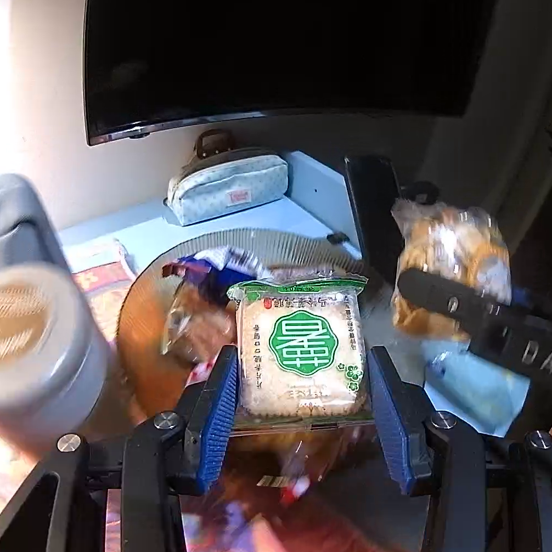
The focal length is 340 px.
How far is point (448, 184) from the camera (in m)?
1.229
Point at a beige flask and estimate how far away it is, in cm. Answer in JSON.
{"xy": [16, 347], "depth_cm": 7.7}
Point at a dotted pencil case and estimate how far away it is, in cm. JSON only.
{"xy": [227, 185], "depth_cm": 47.4}
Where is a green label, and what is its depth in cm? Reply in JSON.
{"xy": [303, 355], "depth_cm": 10.8}
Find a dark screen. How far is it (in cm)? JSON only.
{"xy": [289, 7], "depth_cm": 33.7}
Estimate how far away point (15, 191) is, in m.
0.123
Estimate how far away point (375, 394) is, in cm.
10.1
